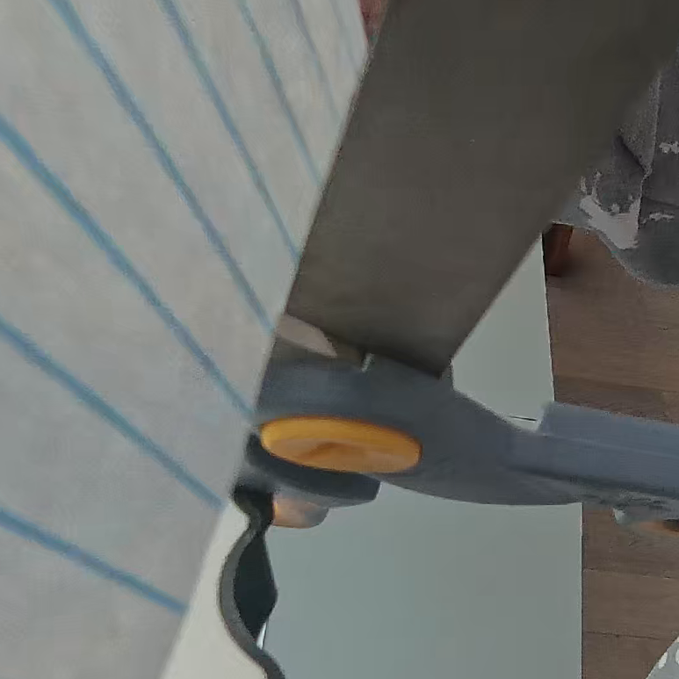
**Checking: how far is the steel blade at pixel 510,32 from the surface at 294,66, in cm?**
2.1

**how far away is the steel blade at pixel 510,32 from the camera in this shot
Answer in cm.**
5.7

**Give me the range from the camera to the surface at 535,126. Answer in cm.**
6.4

**Could you tell me how far apart the surface at 543,211 and the surface at 182,31 really are, in cm?**
4.6

**Find the depth of the surface at 543,211. Answer in cm.**
7.1

**In this image, is the surface at 279,277 over 11 cm away from the camera? (yes/no)**
no

**what is distance between the surface at 535,126 and the surface at 208,415
Answer in cm.**
3.7

**is the surface at 182,31 closer than 2 cm to the camera
(yes/no)**
no

